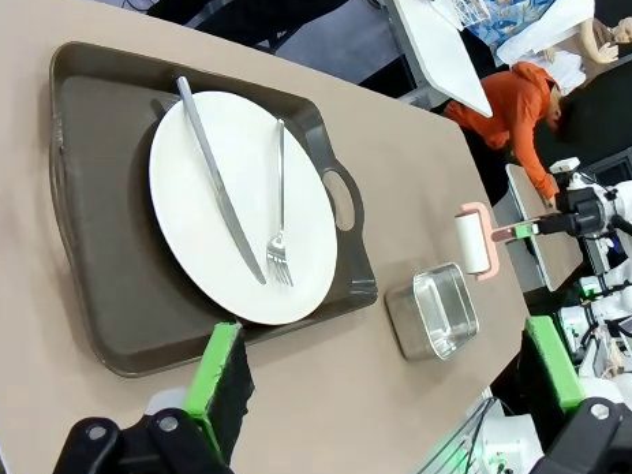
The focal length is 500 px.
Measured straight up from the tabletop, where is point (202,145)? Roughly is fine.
It's 1 in up.
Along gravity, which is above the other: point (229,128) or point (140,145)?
Point (229,128) is higher.
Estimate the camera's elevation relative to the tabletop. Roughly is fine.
It's 14 in up.
